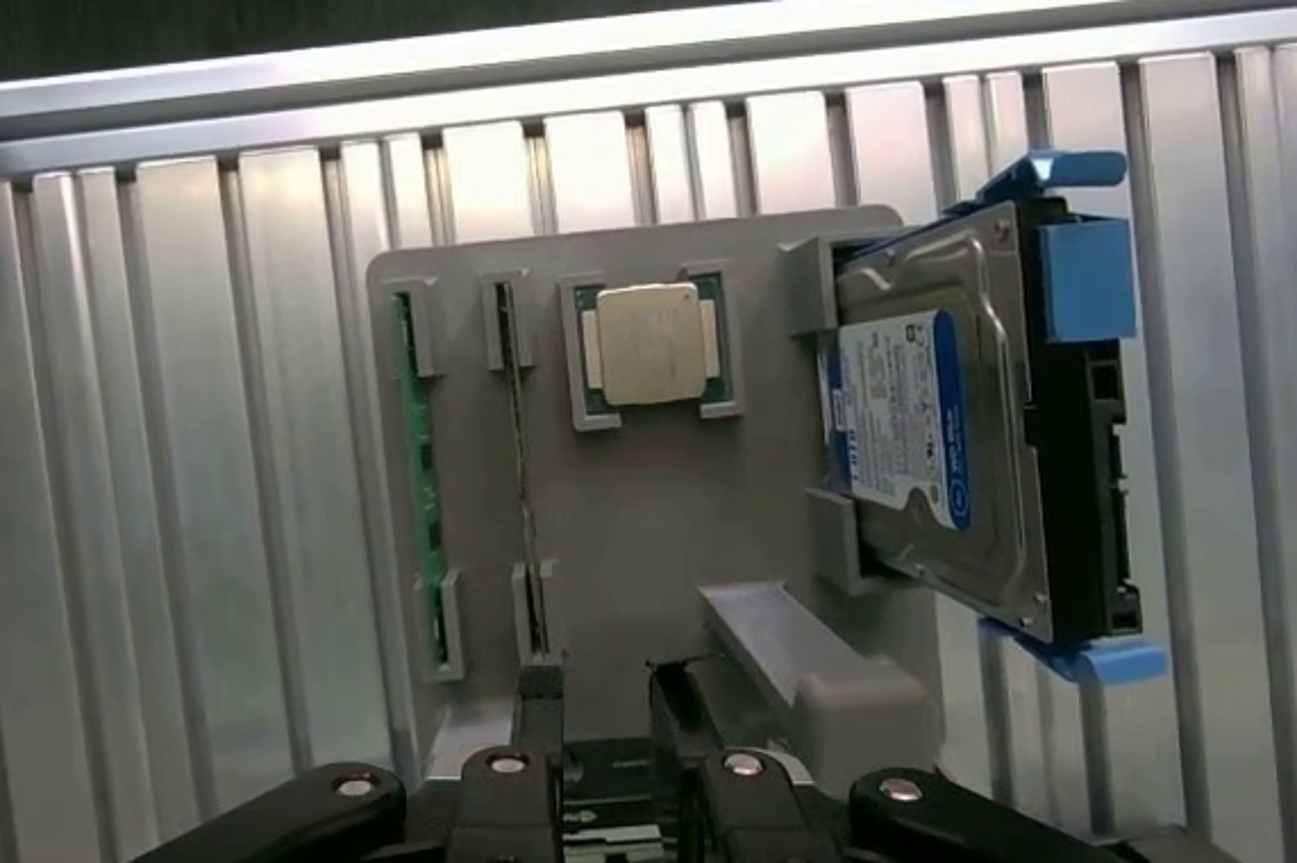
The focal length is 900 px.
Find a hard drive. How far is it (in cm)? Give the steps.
Pixel: (971, 355)
Edges: (975, 213), (982, 612)
Apparent span = √((982 - 975)² + (612 - 213)²) = 399 px
Actual span ≈ 10.1 cm
Depth = focal length · actual span / apparent span = 900 · 10.1 / 399 = 22.8 cm
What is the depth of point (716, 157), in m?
0.352
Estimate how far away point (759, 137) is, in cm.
35.1
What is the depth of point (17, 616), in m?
0.346
